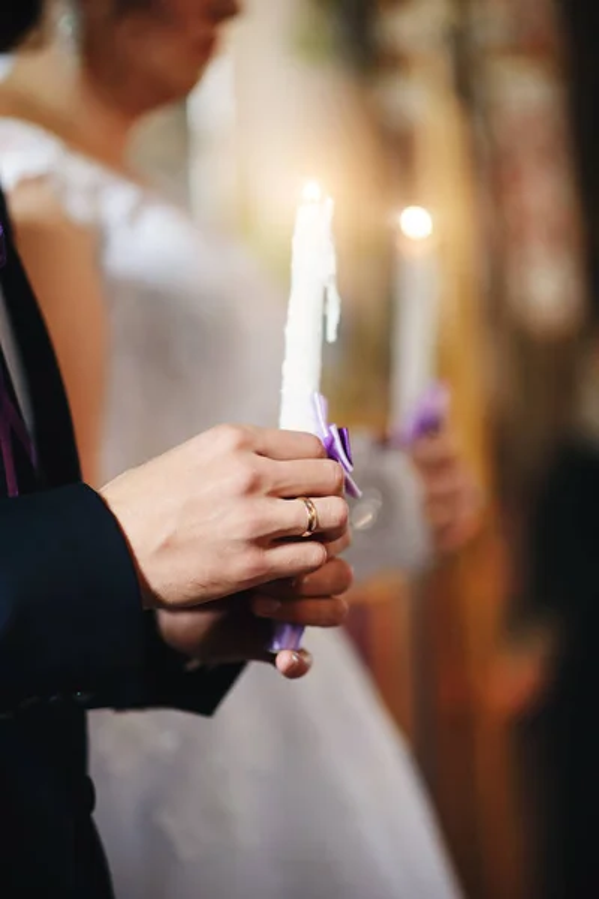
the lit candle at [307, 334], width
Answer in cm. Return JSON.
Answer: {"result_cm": 2.4}
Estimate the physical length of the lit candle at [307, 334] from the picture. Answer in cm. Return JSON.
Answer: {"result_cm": 22.5}
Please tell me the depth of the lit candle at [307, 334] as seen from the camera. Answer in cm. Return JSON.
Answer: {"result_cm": 70.7}
